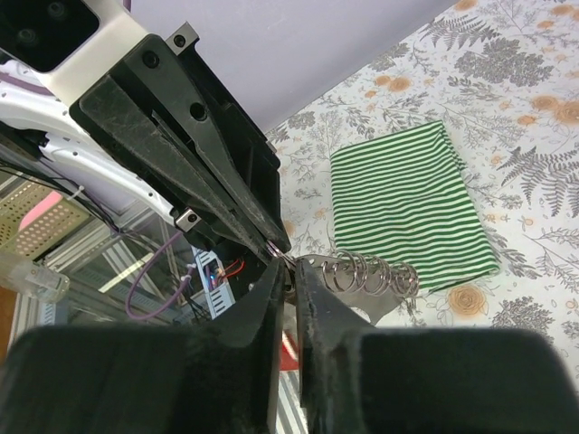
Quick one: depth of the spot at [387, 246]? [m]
Estimated at 0.484 m.
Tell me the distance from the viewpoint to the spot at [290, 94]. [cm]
It's about 78.7 cm away.
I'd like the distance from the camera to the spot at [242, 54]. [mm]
Depth: 695 mm.
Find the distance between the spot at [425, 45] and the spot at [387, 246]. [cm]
Roughly 45.0 cm.
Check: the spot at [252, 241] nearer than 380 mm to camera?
Yes.
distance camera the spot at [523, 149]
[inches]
It's about 19.1 in away.
